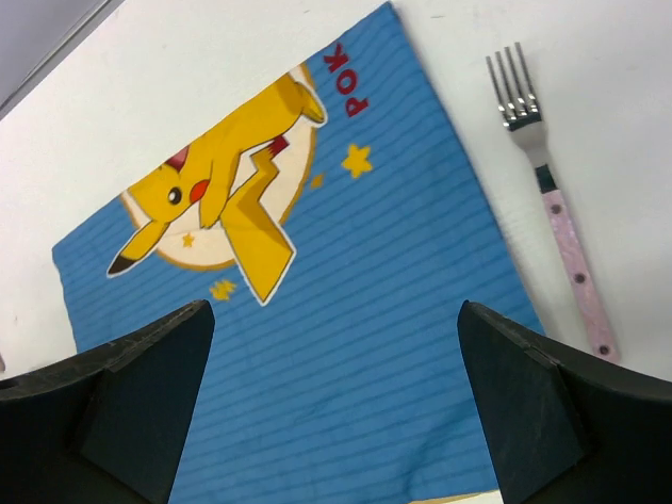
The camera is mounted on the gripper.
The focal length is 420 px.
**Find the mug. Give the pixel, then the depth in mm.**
I don't see any mug in this image.

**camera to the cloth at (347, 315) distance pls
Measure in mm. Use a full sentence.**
From the viewpoint of this photo, the cloth at (347, 315) is 336 mm away.

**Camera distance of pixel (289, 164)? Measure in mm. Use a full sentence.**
From the viewpoint of this photo, pixel (289, 164) is 368 mm away.

